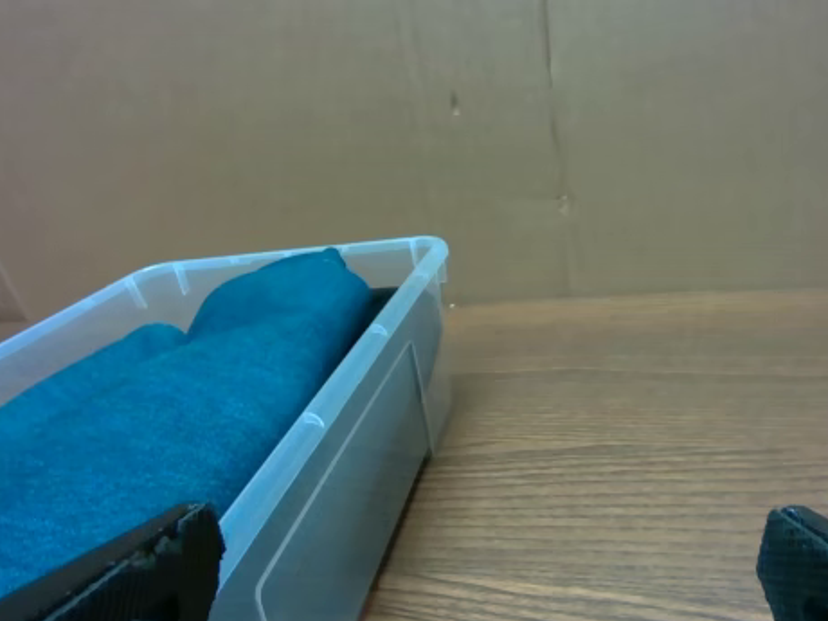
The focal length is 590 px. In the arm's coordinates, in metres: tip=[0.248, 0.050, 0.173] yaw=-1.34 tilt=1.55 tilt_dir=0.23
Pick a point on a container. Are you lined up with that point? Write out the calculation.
Container: pixel (312, 513)
Spot straight below the gripper: below the image
Offset right in the image ≈ -0.091 m
Offset up in the image ≈ 0.116 m
Image right, in the arm's axes = (cos(yaw), sin(yaw)) = (cos(-1.34), sin(-1.34)) = (0.229, -0.973)
Image up, in the arm's axes = (-sin(yaw), cos(yaw)) = (0.973, 0.229)
Move = offset right × image right + offset up × image up = -0.091 × (0.229, -0.973) + 0.116 × (0.973, 0.229) = (0.092, 0.115) m
Target = tip + move = (0.248, 0.050) + (0.092, 0.115) = (0.340, 0.165) m
Length of the move = √(0.092² + 0.115²) = 0.147 m
Lined up (within 0.02 m)? 0.147 ≥ 0.02, so no
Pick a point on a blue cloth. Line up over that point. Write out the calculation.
Blue cloth: pixel (164, 441)
Spot straight below the gripper: below the image
Offset right in the image ≈ -0.153 m
Offset up in the image ≈ 0.132 m
Image right, in the arm's axes = (cos(yaw), sin(yaw)) = (cos(-1.34), sin(-1.34)) = (0.229, -0.973)
Image up, in the arm's axes = (-sin(yaw), cos(yaw)) = (0.973, 0.229)
Move = offset right × image right + offset up × image up = -0.153 × (0.229, -0.973) + 0.132 × (0.973, 0.229) = (0.093, 0.179) m
Target = tip + move = (0.248, 0.050) + (0.093, 0.179) = (0.341, 0.229) m
Length of the move = √(0.093² + 0.179²) = 0.202 m
Lined up before moving (within 0.02 m)? 0.202 ≥ 0.02, so no
